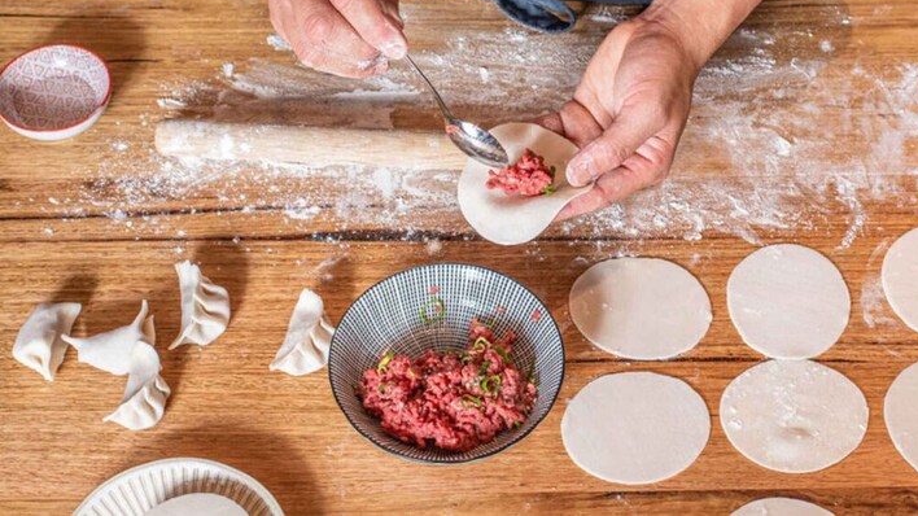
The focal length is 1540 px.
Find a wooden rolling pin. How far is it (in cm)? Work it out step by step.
Location: (309, 145)
Edge pixels: (156, 138), (464, 156)
Size in the image = √((464 - 156)² + (156 - 138)²) = 309 px
Actual size ≈ 20.7 cm
Distance from the camera = focal length · actual size / size in the image = 1540 · 20.7 / 309 = 103.2 cm
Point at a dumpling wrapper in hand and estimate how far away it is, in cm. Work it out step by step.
Location: (517, 209)
Edge pixels: (480, 234), (559, 135)
Size in the image = √((559 - 480)² + (234 - 135)²) = 127 px
Actual size ≈ 8.2 cm
Distance from the camera = focal length · actual size / size in the image = 1540 · 8.2 / 127 = 99.4 cm
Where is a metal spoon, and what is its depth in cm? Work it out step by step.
Location: (467, 131)
Edge pixels: (405, 56), (499, 166)
Size in the image = √((499 - 405)² + (166 - 56)²) = 145 px
Actual size ≈ 9.6 cm
Distance from the camera = focal length · actual size / size in the image = 1540 · 9.6 / 145 = 102.0 cm
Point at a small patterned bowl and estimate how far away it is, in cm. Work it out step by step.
Location: (450, 331)
Edge pixels: (328, 354), (559, 333)
Size in the image = √((559 - 328)² + (354 - 333)²) = 232 px
Actual size ≈ 14.2 cm
Distance from the camera = focal length · actual size / size in the image = 1540 · 14.2 / 232 = 94.3 cm
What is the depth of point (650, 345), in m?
0.97
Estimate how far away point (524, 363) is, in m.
0.94
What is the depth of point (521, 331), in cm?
94.9
